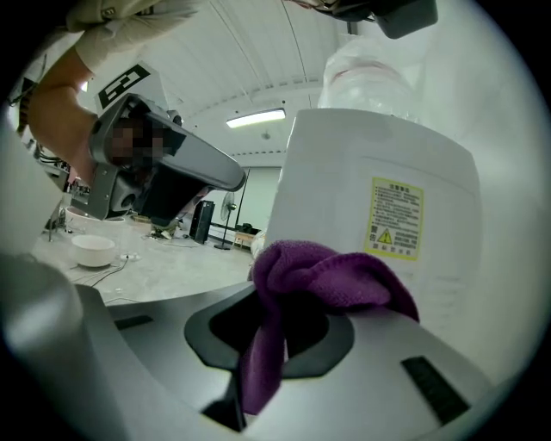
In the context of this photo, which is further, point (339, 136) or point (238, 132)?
point (238, 132)

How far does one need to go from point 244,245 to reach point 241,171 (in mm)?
3655

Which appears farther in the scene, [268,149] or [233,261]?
[268,149]

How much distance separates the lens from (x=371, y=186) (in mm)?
109

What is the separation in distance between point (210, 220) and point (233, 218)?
3.467 ft

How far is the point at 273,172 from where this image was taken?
394.5 centimetres

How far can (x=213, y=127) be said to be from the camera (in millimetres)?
2831

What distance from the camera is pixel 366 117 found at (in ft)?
0.382

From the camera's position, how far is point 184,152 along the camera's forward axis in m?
0.080

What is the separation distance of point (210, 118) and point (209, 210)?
2282 millimetres

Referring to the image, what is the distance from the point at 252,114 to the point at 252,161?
2.165m

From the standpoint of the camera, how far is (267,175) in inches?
157.63

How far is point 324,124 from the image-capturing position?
0.131 meters

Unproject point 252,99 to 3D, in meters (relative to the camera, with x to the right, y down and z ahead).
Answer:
(-0.397, -2.054, 1.757)

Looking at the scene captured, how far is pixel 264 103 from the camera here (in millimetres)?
1996

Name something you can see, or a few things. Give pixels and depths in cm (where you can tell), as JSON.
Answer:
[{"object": "purple cloth", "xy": [331, 276], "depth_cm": 6.8}, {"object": "water dispenser", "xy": [379, 190]}, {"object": "yellow warning label", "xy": [396, 218], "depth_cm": 9.8}]

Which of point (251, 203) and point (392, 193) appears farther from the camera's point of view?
point (251, 203)

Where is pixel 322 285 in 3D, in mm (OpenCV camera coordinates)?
(27, 38, 68)
